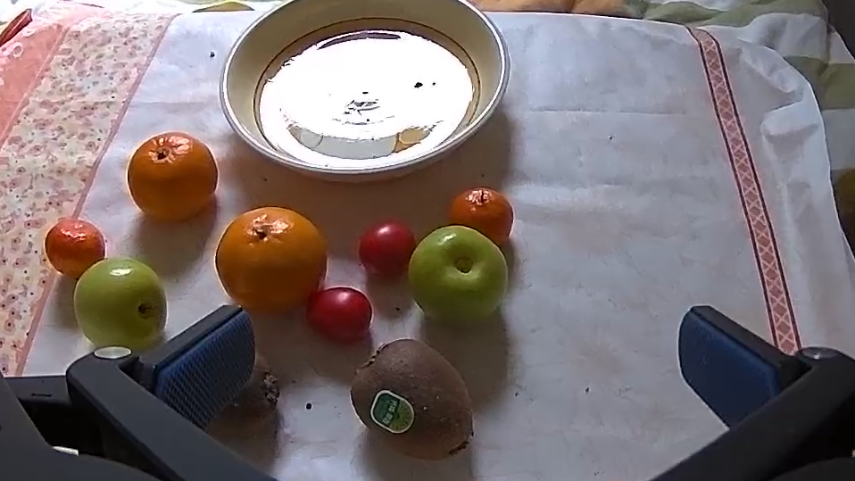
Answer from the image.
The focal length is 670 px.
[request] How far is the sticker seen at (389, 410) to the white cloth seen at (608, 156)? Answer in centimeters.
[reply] 23.2 cm
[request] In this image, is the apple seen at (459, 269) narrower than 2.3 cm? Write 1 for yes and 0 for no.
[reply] 0
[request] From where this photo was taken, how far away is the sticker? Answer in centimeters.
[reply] 29.2 cm
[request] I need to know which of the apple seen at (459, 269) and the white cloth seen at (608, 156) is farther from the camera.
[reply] the white cloth
